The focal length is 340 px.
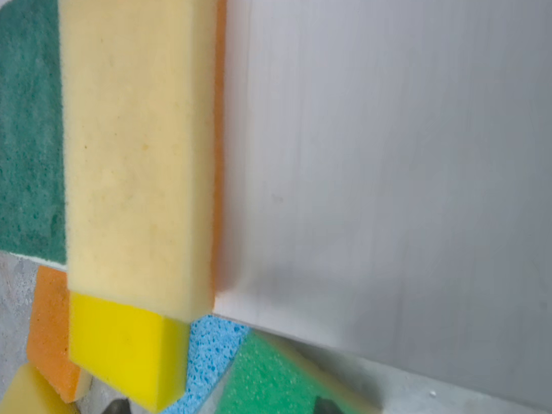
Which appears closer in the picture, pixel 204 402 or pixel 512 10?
pixel 512 10

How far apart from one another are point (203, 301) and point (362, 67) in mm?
83

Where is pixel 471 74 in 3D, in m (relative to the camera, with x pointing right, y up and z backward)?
(0.047, 0.030, -0.095)

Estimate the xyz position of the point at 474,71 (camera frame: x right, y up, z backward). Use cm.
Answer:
(4.7, 3.1, -9.5)

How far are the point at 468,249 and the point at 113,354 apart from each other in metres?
0.187

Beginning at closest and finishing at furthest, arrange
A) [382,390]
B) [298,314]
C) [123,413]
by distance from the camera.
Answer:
[123,413], [298,314], [382,390]

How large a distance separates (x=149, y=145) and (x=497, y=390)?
118 millimetres

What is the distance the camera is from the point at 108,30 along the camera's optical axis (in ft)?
0.393

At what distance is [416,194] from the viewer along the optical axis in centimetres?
10.0

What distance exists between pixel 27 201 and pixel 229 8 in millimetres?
123

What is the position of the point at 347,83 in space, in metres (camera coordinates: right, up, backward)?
(0.020, 0.034, -0.107)

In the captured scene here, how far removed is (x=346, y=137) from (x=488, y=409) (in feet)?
0.410

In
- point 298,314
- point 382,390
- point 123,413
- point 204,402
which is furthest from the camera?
point 204,402

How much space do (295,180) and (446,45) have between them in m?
0.051

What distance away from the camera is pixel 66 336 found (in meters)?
0.238

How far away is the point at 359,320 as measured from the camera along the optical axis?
0.347 ft

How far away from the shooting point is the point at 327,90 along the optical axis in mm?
109

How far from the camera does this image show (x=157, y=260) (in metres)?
0.112

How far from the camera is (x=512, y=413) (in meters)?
0.149

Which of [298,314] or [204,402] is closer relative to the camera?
[298,314]

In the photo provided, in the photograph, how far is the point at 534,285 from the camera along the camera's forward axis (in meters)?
0.090

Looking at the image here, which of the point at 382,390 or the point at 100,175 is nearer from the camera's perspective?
the point at 100,175

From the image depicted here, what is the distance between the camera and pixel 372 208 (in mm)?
104
